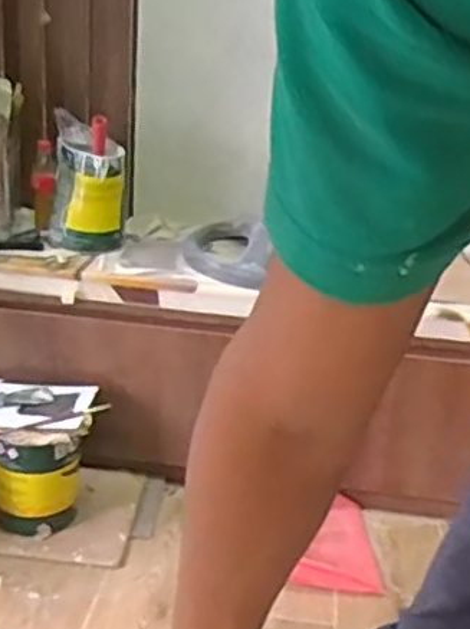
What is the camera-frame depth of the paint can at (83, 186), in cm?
160.6
